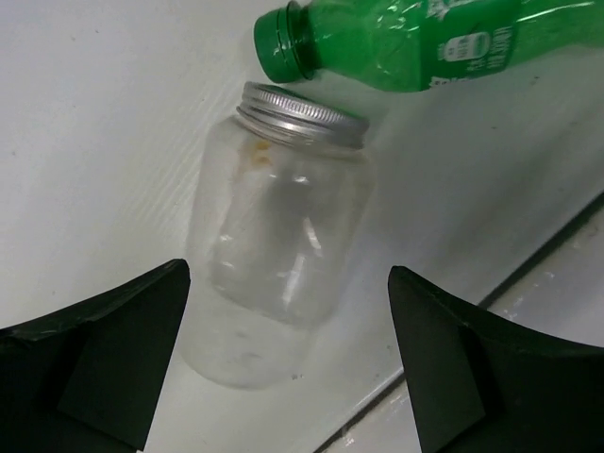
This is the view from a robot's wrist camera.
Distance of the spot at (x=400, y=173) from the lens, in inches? 7.3in, roughly.
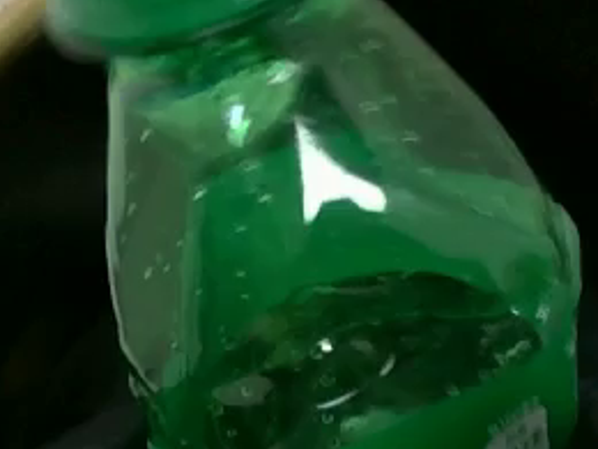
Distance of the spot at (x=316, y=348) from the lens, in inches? 4.3in, roughly.
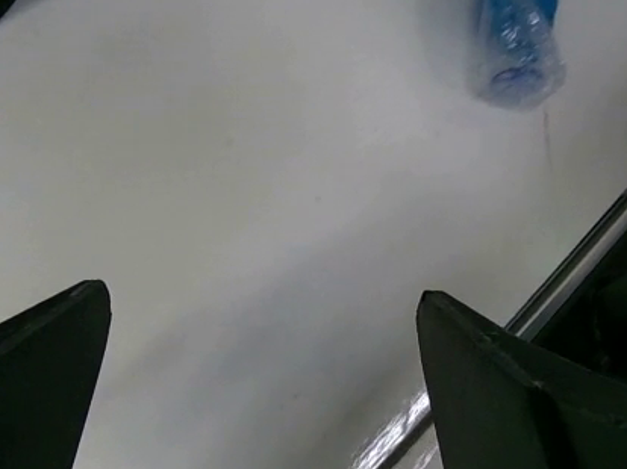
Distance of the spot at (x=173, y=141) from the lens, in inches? 13.3in, roughly.
